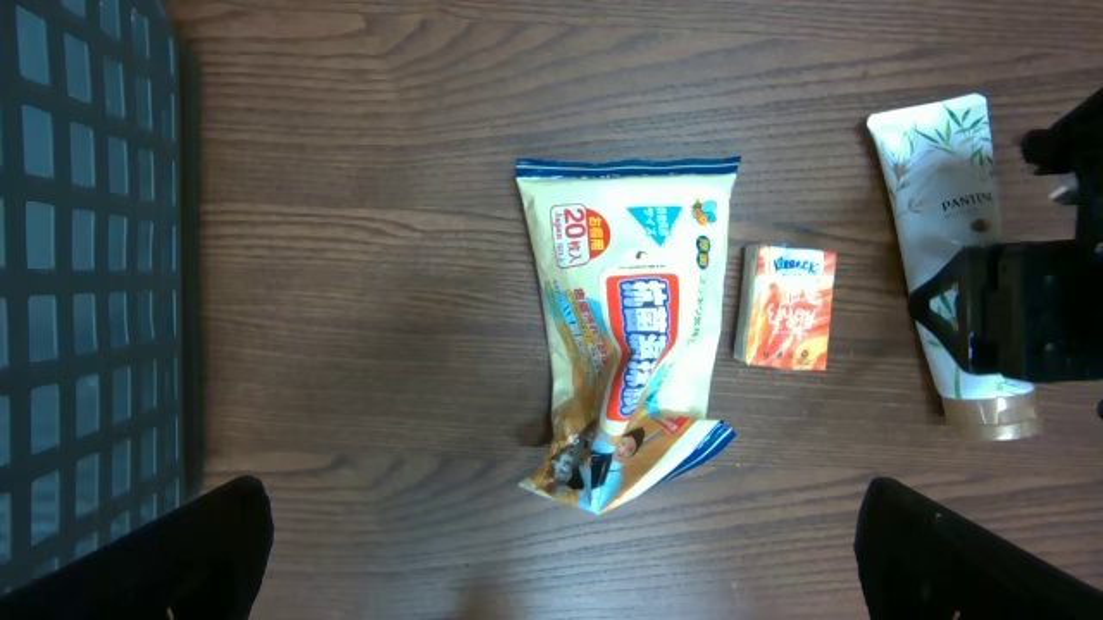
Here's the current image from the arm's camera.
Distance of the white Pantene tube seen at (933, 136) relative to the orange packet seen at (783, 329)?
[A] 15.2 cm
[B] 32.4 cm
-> A
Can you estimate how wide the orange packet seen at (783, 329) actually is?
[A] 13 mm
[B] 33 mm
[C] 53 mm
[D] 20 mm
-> C
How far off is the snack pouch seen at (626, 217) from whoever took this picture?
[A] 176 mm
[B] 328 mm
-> B
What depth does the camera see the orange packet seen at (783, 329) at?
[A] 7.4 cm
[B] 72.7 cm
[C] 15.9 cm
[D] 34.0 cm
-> D
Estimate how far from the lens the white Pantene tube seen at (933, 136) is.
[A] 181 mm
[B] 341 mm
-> B
